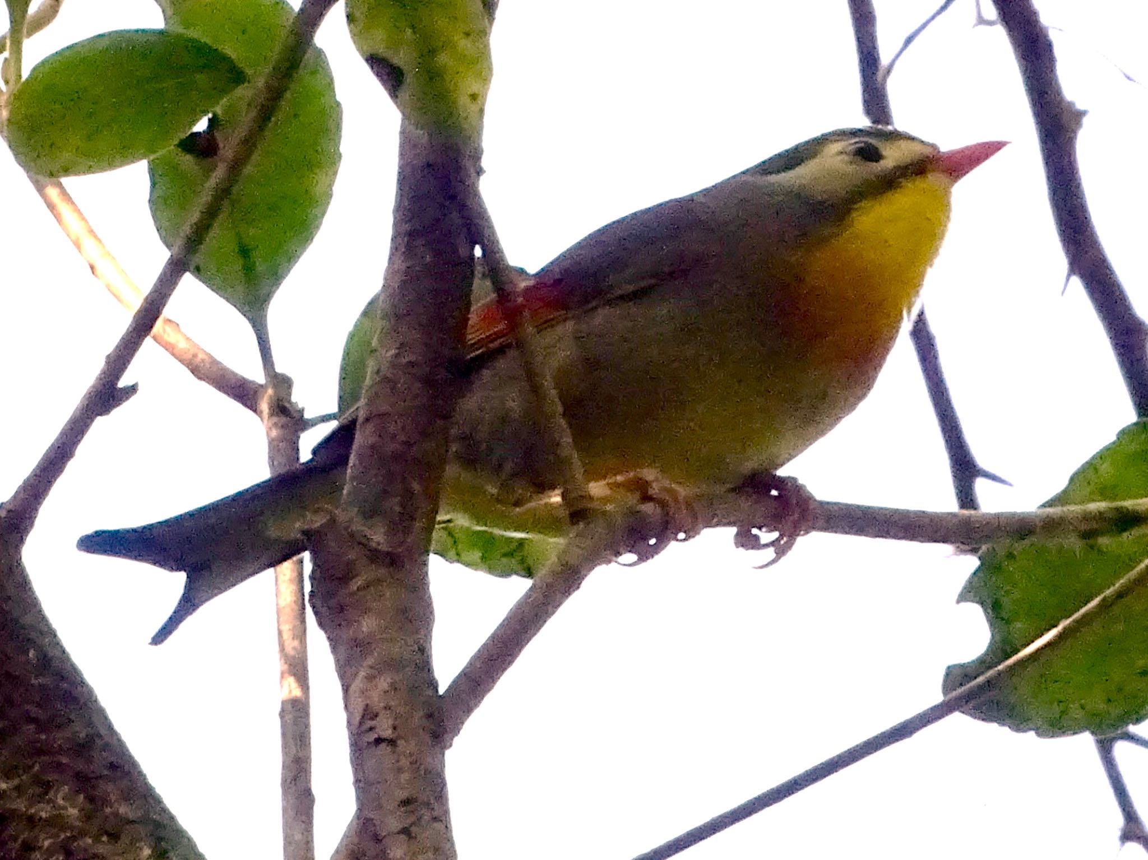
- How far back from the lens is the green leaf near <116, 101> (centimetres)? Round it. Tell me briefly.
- About 26 cm from the camera.
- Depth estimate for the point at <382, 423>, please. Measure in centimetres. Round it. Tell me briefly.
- Roughly 25 cm from the viewpoint.
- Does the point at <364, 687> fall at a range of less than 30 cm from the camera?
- yep
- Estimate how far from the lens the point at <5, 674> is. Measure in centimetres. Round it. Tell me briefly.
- Close to 23 cm.
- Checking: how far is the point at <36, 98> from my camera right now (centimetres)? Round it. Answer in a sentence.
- It's roughly 26 cm from the lens.
